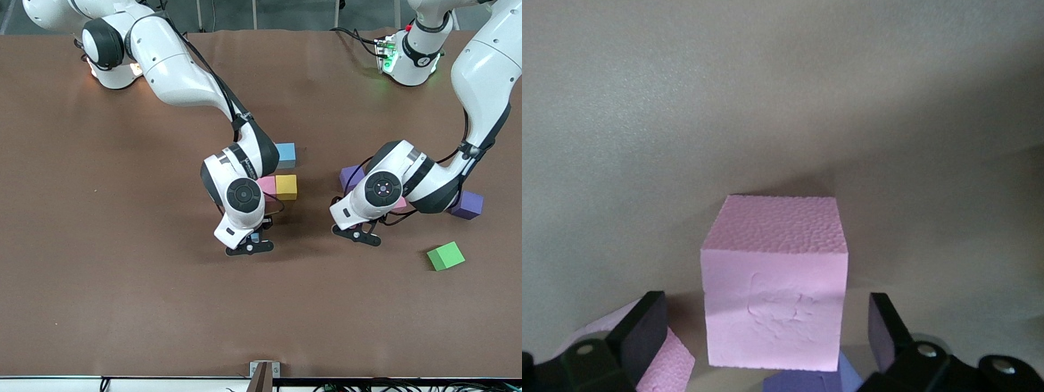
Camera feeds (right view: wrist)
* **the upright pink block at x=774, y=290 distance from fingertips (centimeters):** 2.7
